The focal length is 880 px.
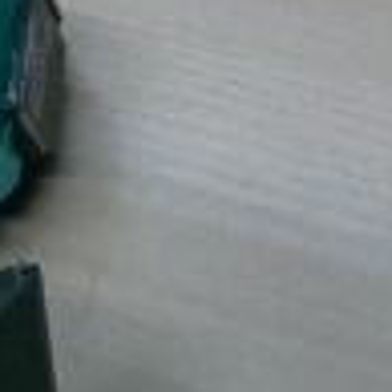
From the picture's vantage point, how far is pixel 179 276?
111mm

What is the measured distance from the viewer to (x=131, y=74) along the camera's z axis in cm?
12.9

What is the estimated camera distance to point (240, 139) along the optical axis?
4.71 inches

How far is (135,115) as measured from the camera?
12.5 centimetres

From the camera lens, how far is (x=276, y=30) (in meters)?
0.128

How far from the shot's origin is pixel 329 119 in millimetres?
119

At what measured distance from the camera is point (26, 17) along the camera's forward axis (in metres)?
0.112

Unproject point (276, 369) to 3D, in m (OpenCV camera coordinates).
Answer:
(0.010, 0.020, 0.102)

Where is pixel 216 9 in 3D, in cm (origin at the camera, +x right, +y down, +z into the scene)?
(0.4, -2.7, 13.2)

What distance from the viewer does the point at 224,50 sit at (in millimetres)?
128

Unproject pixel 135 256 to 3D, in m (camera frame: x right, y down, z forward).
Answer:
(-0.007, 0.008, 0.113)

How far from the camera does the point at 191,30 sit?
5.15 inches
